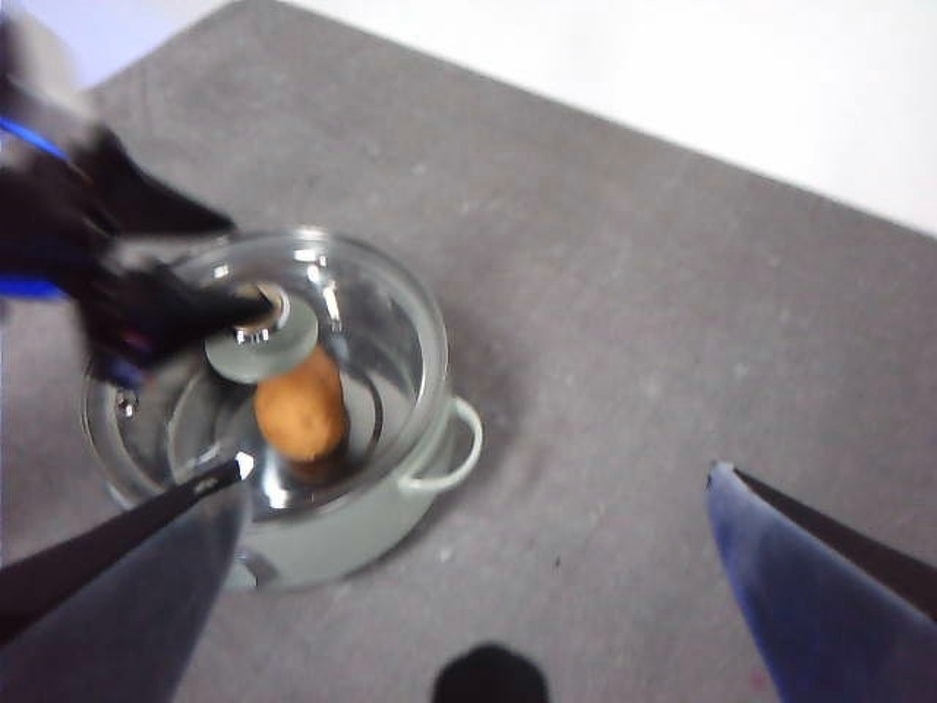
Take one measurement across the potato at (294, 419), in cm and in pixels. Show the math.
Real size ~ 6.5 cm
Opposite edges: (265, 439), (341, 388)
Apparent size = sqrt((341 - 265)**2 + (439 - 388)**2) = 92 px
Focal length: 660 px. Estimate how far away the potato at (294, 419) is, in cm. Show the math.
Distance from the camera = focal length * real size / apparent size = 660 * 6.5 / 92 = 46.6 cm
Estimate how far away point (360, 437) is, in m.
0.509
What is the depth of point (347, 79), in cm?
85.7
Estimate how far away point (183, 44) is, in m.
0.893
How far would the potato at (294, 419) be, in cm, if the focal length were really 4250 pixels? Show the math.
Distance from the camera = focal length * real size / apparent size = 4250 * 6.5 / 92 = 300.3 cm
